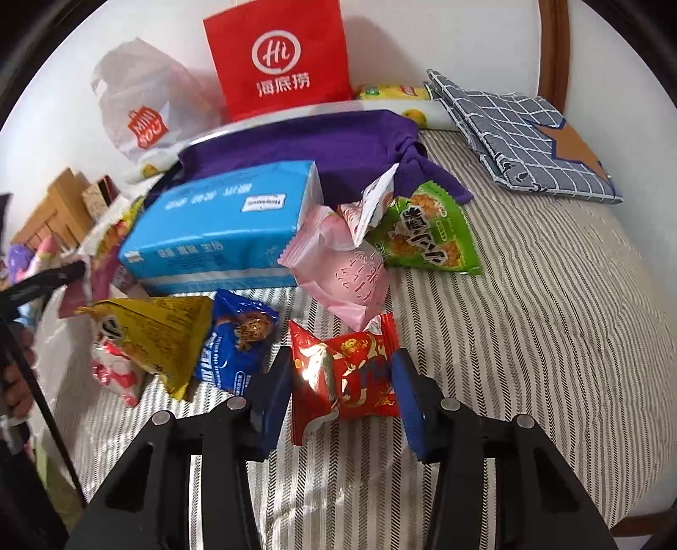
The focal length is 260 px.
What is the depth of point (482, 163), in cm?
26.6
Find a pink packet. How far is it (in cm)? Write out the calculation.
Position in the image: (346, 277)
Edge pixels: (314, 297), (357, 246)
Span in pixels = √((357 − 314)² + (297 − 246)²) = 67 px
True span ≈ 3.7 cm
Depth = focal length × true span / span in pixels = 260 × 3.7 / 67 = 14.4 cm
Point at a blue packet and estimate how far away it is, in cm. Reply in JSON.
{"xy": [243, 323], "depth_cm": 14.5}
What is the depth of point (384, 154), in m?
0.264
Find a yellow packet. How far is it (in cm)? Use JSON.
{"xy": [160, 333], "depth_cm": 11.9}
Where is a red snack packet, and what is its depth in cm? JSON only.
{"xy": [342, 375], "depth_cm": 10.0}
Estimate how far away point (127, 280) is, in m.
0.157
